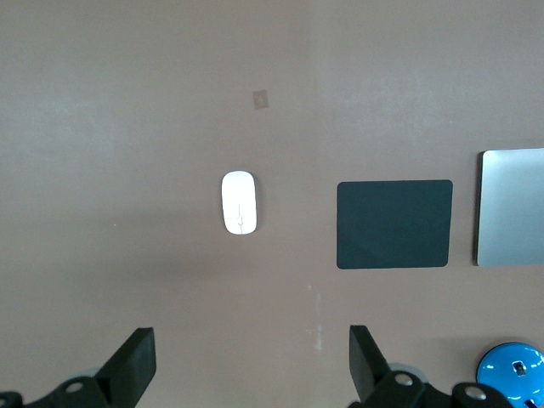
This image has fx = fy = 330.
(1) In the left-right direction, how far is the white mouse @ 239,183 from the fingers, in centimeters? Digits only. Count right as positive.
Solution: -5.2
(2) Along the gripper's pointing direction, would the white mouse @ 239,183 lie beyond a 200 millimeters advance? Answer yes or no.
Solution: Yes
